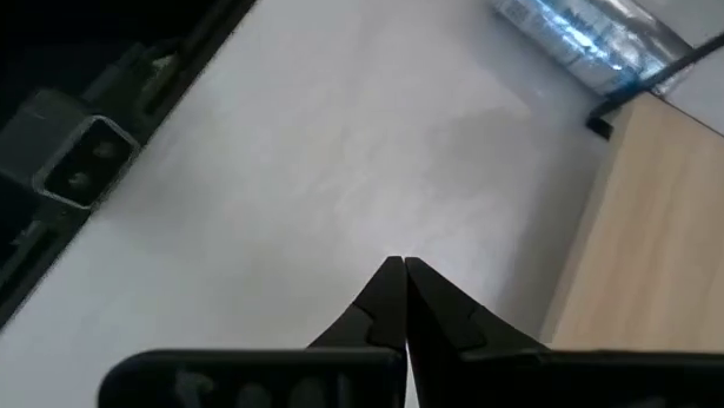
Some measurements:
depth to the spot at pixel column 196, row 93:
9.1in
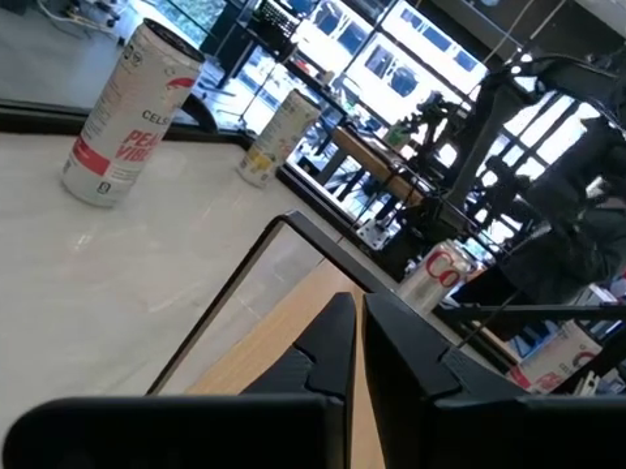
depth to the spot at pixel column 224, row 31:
122.1in
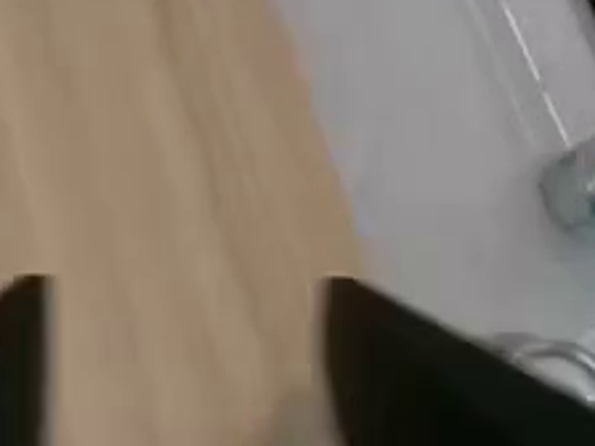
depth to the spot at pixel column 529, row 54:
23.2in
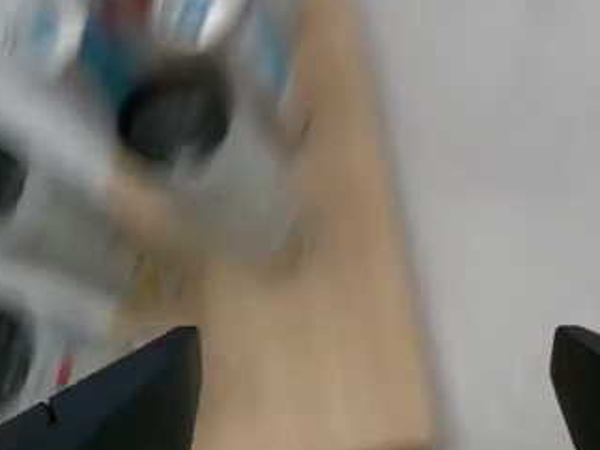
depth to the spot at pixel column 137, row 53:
13.5in
